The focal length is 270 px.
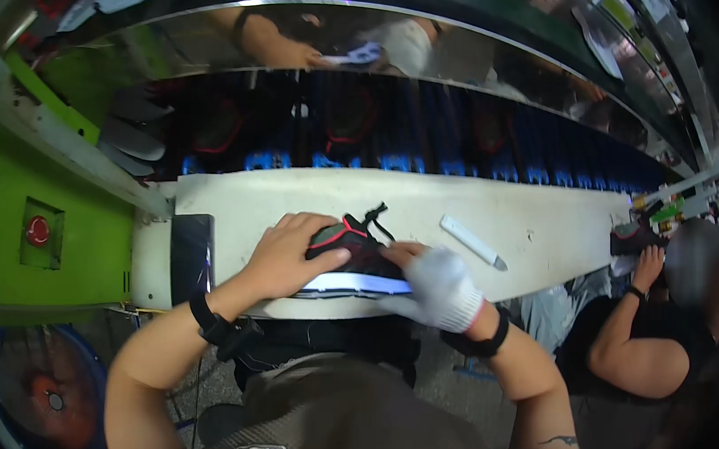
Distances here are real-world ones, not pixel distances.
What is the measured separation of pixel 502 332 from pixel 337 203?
325mm

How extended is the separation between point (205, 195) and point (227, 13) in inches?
13.86

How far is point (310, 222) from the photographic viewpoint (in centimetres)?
35.3

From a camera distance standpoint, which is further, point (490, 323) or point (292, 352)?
point (292, 352)

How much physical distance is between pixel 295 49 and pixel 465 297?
47.8 centimetres

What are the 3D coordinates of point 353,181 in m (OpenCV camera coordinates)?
(-0.010, -0.074, 0.469)

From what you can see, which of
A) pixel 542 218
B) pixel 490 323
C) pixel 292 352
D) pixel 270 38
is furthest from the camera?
pixel 542 218

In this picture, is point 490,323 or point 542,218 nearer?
point 490,323

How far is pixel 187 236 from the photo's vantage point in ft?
2.025

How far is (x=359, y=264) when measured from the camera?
0.356 metres

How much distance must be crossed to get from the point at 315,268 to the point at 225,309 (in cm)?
11.8

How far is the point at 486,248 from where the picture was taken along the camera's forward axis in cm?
48.0

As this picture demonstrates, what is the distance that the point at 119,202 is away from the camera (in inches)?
14.63

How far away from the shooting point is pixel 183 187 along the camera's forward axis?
1.334 feet

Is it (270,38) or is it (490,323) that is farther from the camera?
(270,38)

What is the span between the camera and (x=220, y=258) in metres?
0.398

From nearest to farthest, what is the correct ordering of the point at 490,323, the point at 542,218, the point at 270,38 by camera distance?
1. the point at 490,323
2. the point at 270,38
3. the point at 542,218

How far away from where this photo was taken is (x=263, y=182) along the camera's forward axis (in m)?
0.436

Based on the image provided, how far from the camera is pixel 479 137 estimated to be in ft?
1.770

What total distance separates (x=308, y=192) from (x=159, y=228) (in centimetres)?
28.0

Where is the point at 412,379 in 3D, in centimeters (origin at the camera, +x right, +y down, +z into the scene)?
(12.2, 35.1, 54.0)

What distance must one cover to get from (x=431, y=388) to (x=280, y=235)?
1297 mm

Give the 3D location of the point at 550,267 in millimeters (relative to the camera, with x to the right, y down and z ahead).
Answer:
(454, 109, 527)
